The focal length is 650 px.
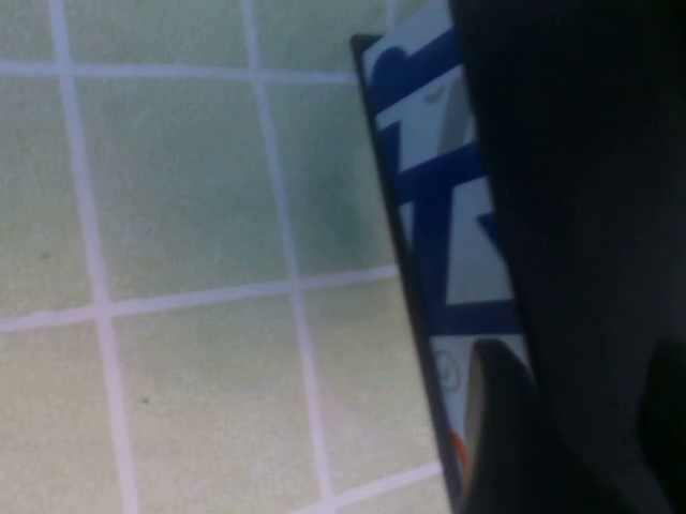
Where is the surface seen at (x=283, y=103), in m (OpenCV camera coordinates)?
(-0.013, -0.039, 0.150)

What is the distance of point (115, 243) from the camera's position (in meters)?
0.128

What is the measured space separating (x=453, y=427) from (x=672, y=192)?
0.077 meters

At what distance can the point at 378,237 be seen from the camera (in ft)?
0.518

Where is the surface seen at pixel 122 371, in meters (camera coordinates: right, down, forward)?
(-0.042, 0.019, 0.126)

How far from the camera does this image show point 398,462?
152 millimetres

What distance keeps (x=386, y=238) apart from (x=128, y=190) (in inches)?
2.41

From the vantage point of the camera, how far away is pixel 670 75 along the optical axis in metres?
0.158

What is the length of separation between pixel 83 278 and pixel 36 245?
1.0 centimetres

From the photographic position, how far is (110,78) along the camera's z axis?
13.2cm

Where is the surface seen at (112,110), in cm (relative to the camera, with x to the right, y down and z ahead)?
(-4.6, -3.2, 13.2)

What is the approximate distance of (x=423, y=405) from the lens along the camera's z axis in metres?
0.158

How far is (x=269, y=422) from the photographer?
0.138 metres

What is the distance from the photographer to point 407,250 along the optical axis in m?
0.159

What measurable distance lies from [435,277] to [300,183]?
0.039 m

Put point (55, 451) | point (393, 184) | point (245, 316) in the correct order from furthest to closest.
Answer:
1. point (393, 184)
2. point (245, 316)
3. point (55, 451)

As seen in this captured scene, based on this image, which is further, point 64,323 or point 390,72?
point 390,72

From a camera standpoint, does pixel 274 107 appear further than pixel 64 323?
Yes

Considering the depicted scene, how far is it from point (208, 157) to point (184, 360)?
43mm

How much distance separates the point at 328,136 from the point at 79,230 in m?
0.061

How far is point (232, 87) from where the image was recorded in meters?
0.145

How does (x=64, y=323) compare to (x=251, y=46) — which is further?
(x=251, y=46)

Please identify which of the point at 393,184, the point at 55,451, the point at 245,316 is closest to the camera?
the point at 55,451
